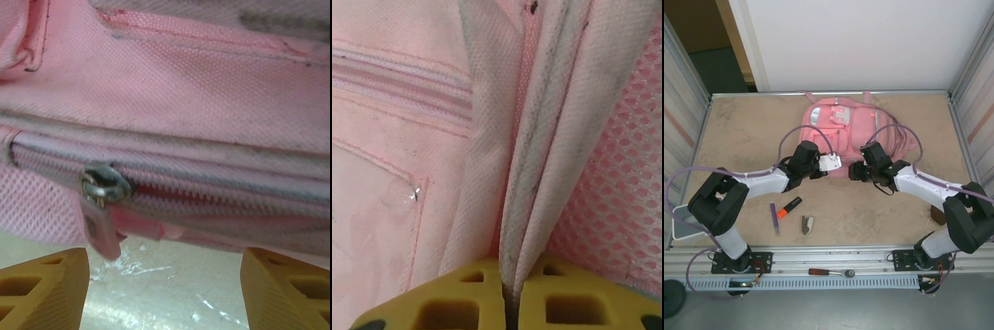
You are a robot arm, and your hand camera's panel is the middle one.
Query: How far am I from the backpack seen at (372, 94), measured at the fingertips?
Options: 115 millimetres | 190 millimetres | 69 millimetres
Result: 69 millimetres
